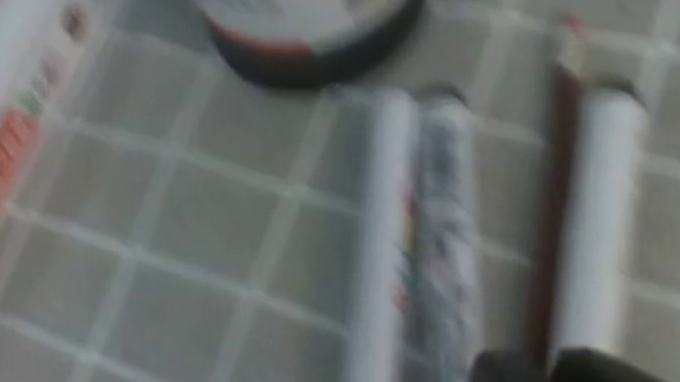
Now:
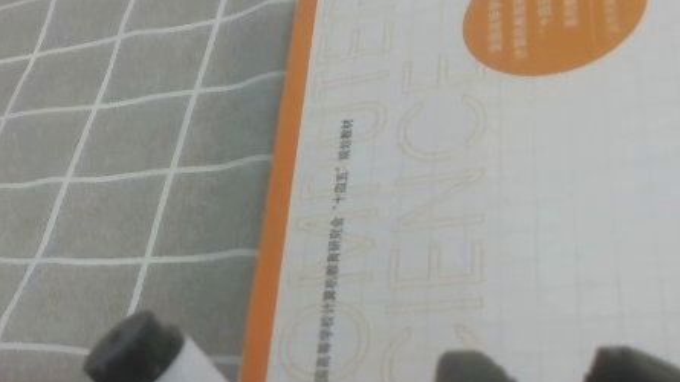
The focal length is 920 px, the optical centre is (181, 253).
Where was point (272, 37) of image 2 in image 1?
out of view
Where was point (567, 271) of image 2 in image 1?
out of view
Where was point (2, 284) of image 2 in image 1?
out of view
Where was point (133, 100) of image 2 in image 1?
out of view
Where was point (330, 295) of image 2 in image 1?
out of view
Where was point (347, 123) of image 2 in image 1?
out of view
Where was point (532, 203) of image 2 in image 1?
out of view
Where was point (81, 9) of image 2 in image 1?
out of view
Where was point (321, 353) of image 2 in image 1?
out of view
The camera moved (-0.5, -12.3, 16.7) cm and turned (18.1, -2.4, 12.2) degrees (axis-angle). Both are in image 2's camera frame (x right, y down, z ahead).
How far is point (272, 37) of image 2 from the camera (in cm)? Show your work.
Match in image 1: out of view, so can't triangulate
Depth ≈ 36.2 cm
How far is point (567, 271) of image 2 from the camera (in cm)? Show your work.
Match in image 1: out of view, so can't triangulate
Depth ≈ 23.6 cm
